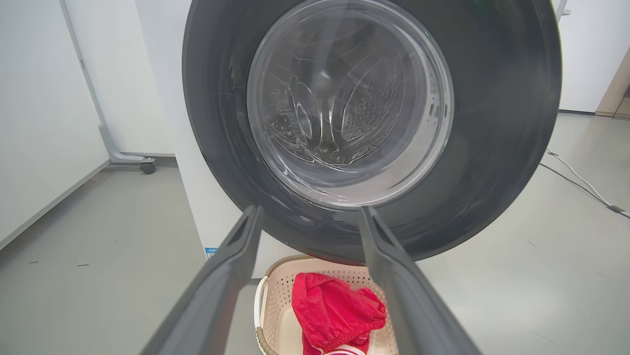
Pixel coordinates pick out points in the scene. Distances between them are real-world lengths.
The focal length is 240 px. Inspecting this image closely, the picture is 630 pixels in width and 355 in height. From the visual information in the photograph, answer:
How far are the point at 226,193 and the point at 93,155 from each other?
3.310ft

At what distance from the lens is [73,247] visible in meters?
0.72

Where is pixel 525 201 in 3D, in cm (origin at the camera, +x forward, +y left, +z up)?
(107.7, -95.4, -4.4)

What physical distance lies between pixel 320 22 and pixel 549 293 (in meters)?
0.91

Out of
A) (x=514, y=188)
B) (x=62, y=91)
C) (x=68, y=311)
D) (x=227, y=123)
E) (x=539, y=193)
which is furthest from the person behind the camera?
(x=539, y=193)

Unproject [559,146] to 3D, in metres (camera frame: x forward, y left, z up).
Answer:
(1.729, -1.812, 0.343)

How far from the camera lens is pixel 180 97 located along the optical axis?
392mm

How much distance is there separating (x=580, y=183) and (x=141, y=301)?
202.6 centimetres

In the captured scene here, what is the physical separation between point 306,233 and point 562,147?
7.447 ft

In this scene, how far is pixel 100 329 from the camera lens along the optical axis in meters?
0.52

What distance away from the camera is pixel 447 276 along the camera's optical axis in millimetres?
701

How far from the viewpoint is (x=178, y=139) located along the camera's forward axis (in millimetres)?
428

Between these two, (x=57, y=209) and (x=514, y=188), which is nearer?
(x=514, y=188)

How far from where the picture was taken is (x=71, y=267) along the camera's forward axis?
0.66m

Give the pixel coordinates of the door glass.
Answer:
(344,98)

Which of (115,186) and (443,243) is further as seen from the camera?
(115,186)

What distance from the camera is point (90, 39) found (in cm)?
87.6

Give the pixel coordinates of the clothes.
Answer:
(335, 316)

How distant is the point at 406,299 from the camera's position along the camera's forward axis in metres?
0.06
